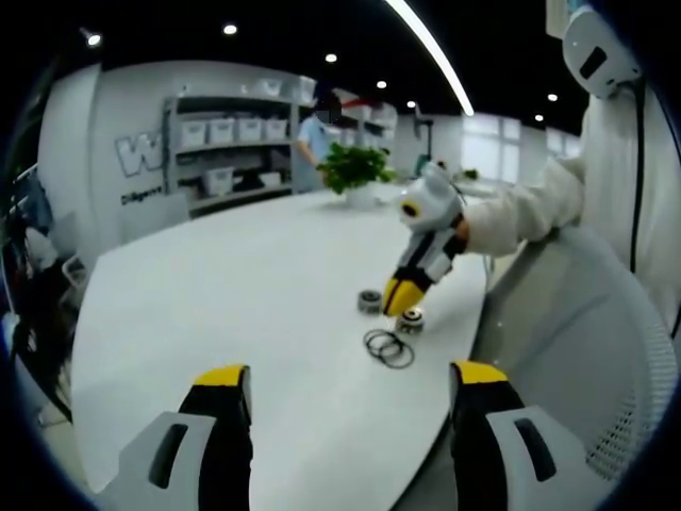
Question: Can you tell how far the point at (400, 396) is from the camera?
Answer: roughly 0.7 ft

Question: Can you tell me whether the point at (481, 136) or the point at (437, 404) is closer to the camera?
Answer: the point at (437, 404)

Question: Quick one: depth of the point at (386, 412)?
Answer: roughly 0.6 ft

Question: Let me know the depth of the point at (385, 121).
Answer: roughly 13.1 ft

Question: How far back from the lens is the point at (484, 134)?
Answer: roughly 12.7 ft

